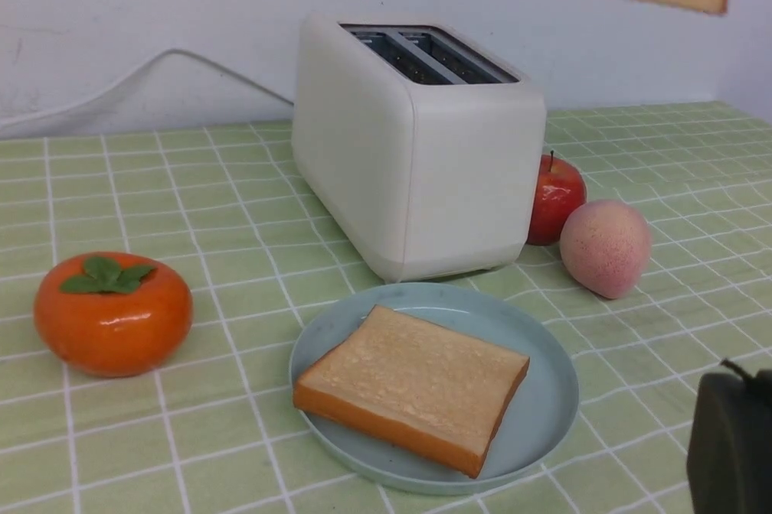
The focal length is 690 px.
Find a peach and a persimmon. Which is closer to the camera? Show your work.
Peach: at (604, 243), depth ≈ 54.9 cm
Persimmon: at (114, 304), depth ≈ 38.8 cm
Comparison: 38.8 < 54.9
Closer to the camera: persimmon
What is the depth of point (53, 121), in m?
0.69
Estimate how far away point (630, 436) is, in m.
0.45
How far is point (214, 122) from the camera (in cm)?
76.9
